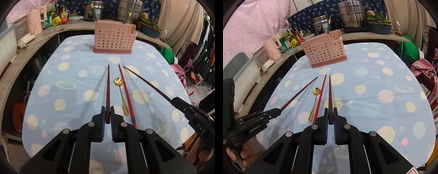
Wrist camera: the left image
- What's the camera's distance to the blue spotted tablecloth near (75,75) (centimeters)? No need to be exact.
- Approx. 26 centimeters
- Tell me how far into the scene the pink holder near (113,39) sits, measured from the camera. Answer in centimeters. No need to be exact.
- Approx. 30 centimeters
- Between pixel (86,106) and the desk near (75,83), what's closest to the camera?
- Pixel (86,106)
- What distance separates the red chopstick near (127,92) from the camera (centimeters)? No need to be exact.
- Approx. 24 centimeters
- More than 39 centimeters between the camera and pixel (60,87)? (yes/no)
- No
